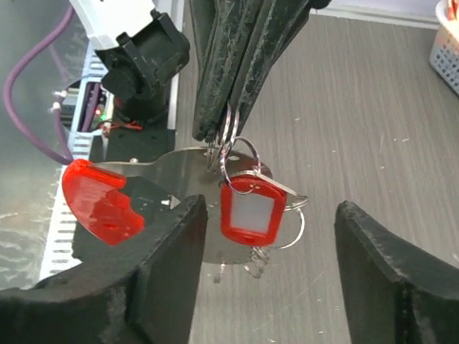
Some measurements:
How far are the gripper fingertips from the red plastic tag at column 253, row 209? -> Around 0.006 m
